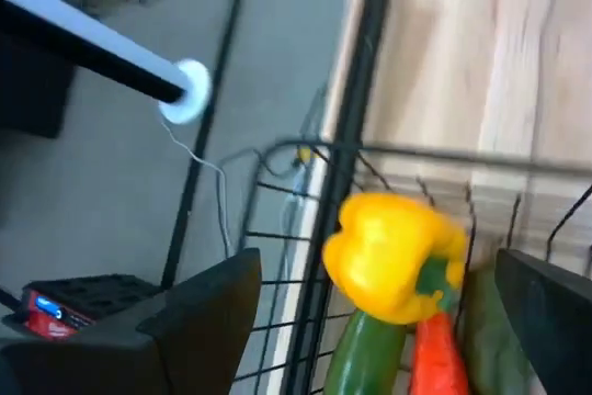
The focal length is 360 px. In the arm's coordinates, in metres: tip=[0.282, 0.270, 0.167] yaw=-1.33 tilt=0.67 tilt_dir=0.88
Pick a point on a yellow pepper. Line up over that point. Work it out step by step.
Yellow pepper: at (397, 234)
Going straight down, the gripper lands at: (445, 263)
Gap right in the picture ~ -0.022 m
Gap up in the picture ~ 0.016 m
Picture right, in the arm's axes = (cos(yaw), sin(yaw)) = (cos(-1.33), sin(-1.33)) = (0.238, -0.971)
Picture up, in the arm's axes = (-sin(yaw), cos(yaw)) = (0.971, 0.238)
Move = gap right * picture right + gap up * picture up = -0.022 * (0.238, -0.971) + 0.016 * (0.971, 0.238) = (0.010, 0.025) m
Target = tip + move = (0.282, 0.270) + (0.010, 0.025) = (0.292, 0.295) m
Length of the move = sqrt(0.010**2 + 0.025**2) = 0.027 m
Already lined up (within 0.02 m)? 0.027 >= 0.02, so no
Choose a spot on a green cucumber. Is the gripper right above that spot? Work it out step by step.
Green cucumber: at (363, 369)
Going straight down, the gripper lands at: (445, 263)
Gap right in the picture ~ -0.066 m
Gap up in the picture ~ -0.072 m
Picture right, in the arm's axes = (cos(yaw), sin(yaw)) = (cos(-1.33), sin(-1.33)) = (0.238, -0.971)
Picture up, in the arm's axes = (-sin(yaw), cos(yaw)) = (0.971, 0.238)
Move = gap right * picture right + gap up * picture up = -0.066 * (0.238, -0.971) + (-0.072) * (0.971, 0.238) = (-0.086, 0.047) m
Target = tip + move = (0.282, 0.270) + (-0.086, 0.047) = (0.196, 0.317) m
Length of the move = sqrt((-0.086)**2 + 0.047**2) = 0.098 m
Lined up (within 0.02 m)? 0.098 >= 0.02, so no
